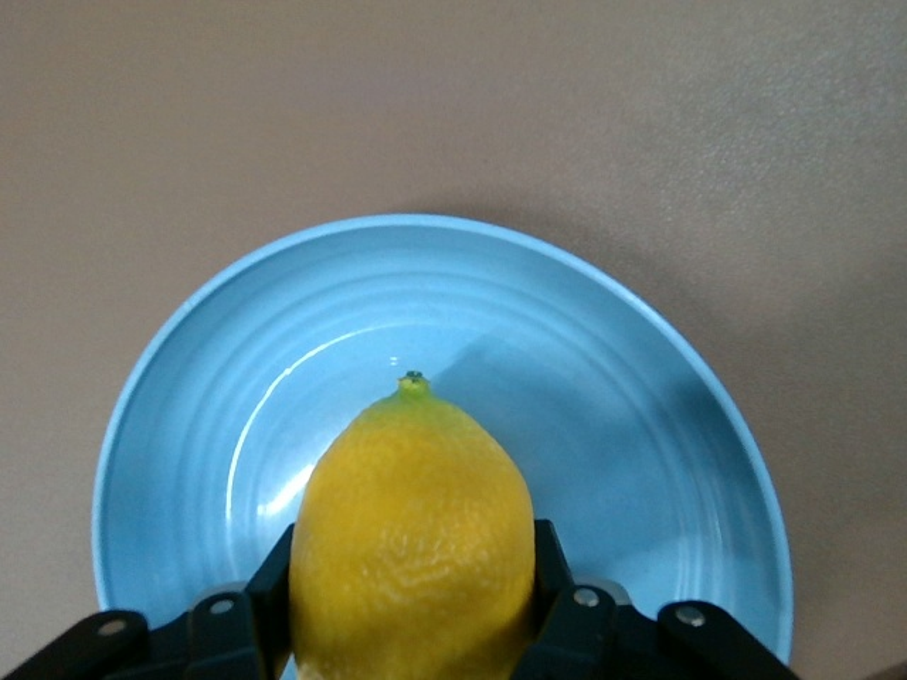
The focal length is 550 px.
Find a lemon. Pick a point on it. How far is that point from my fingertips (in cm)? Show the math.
Where the fingertips would meet: at (420, 541), depth ≈ 16.4 cm
Lemon: at (414, 558), depth ≈ 10.7 cm
Forward = object depth - fingertip depth = 10.7 - 16.4 = -5.7 cm
Right of the fingertips ≈ 0.3 cm
Down from the fingertips ≈ -1.7 cm
Straight-line distance = √(forward² + right² + down²) = √((-5.7)² + 0.3² + (-1.7)²) = 6.0 cm
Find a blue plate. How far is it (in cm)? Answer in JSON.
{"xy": [631, 445], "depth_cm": 14.9}
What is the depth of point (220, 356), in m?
0.160
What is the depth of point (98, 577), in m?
0.161
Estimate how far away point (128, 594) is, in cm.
16.5
